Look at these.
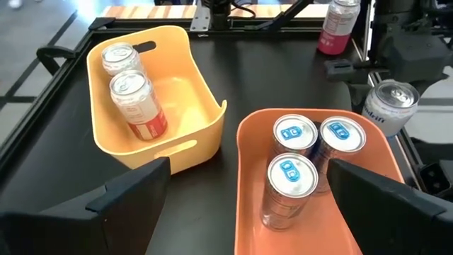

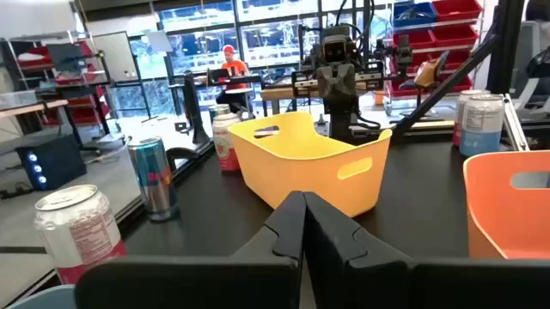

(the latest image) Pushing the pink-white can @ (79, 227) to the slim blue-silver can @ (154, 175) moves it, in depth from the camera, farther
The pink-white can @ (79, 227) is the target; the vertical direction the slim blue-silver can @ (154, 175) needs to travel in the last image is down.
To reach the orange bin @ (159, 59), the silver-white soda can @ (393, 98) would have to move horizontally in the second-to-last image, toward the left.
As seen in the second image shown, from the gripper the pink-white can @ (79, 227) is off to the left.
